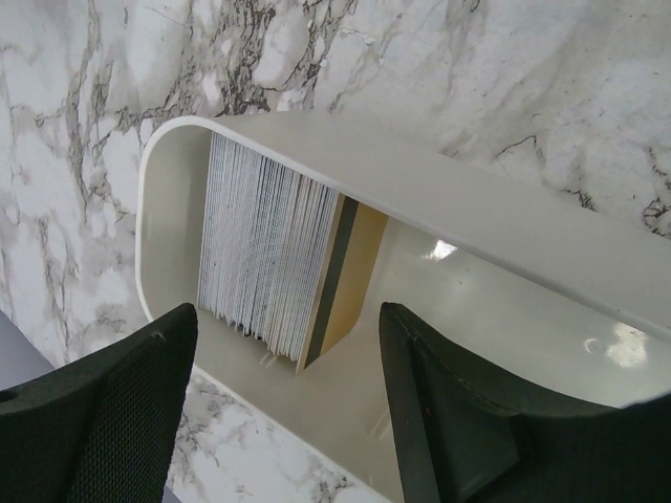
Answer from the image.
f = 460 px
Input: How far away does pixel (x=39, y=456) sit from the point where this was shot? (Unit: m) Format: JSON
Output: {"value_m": 0.058}
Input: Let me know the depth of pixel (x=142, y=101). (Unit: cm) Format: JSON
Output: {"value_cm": 26.4}
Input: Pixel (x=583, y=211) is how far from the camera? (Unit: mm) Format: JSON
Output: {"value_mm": 165}
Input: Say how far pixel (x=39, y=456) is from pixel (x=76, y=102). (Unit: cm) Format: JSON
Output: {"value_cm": 30.1}
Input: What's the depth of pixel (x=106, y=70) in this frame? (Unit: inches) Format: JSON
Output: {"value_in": 10.7}
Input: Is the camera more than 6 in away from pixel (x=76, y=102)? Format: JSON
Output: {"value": true}
